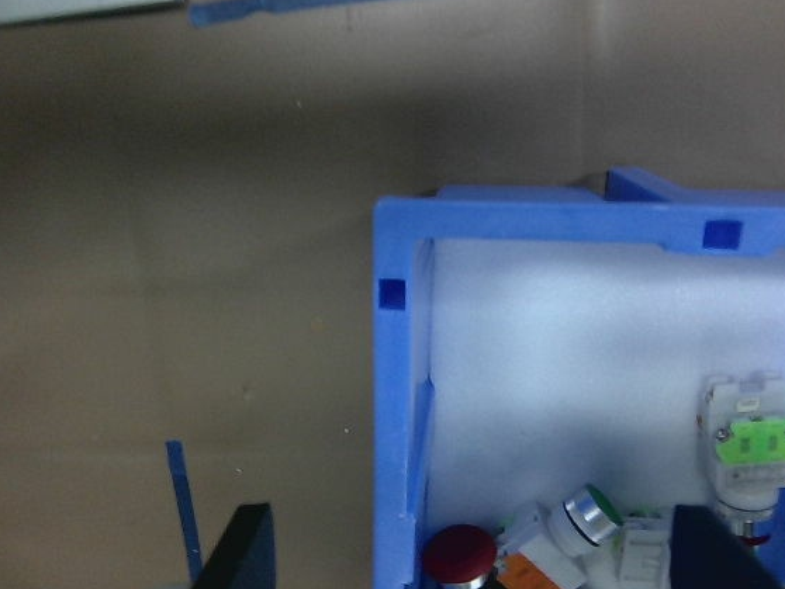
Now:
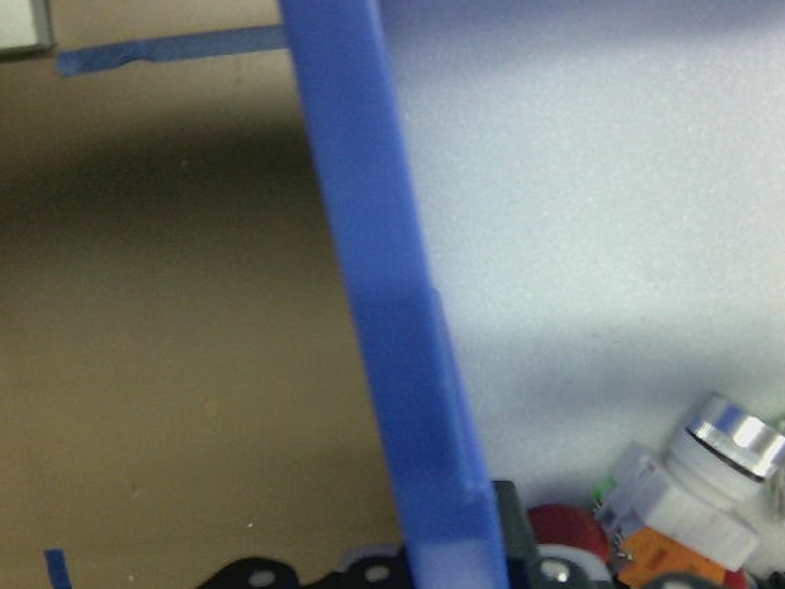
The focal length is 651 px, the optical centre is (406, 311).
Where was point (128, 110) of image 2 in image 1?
[249, 57]
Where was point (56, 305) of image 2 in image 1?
[184, 230]
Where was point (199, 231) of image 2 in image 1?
[306, 167]
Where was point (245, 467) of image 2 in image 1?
[338, 380]
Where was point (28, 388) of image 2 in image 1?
[158, 301]
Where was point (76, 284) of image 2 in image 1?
[200, 212]
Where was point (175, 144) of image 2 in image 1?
[288, 87]
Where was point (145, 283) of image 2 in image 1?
[258, 212]
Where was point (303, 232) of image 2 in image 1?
[397, 170]
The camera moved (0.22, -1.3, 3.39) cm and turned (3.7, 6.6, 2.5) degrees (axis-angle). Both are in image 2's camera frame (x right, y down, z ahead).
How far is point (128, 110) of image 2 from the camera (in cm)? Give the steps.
Same point in image 1: (249, 57)
Lens distortion: small
With the camera's turn undone = (249, 57) rotated by (-3.7, -6.6, -2.5) degrees = (161, 105)
Shift in x = 161 - 128 = 33 px
Pixels from centre = 161 - 406 = -245 px
Depth = (focal length × move right - pixels from centre × move ahead) / shift = (651 × 0.22 - (-245) × 3.39) / 33 = (143.22 - (-830.55)) / 33 = 973.77 / 33 = 29.5 cm
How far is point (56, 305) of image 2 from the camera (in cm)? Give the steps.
Same point in image 1: (184, 230)
Lens distortion: small
With the camera's turn undone = (184, 230) rotated by (-3.7, -6.6, -2.5) degrees = (95, 281)
Shift in x = 95 - 56 = 39 px
Pixels from centre = 95 - 406 = -311 px
Depth = (focal length × move right - pixels from centre × move ahead) / shift = (651 × 0.22 - (-311) × 3.39) / 39 = (143.22 - (-1054.29)) / 39 = 1197.51 / 39 = 30.7 cm
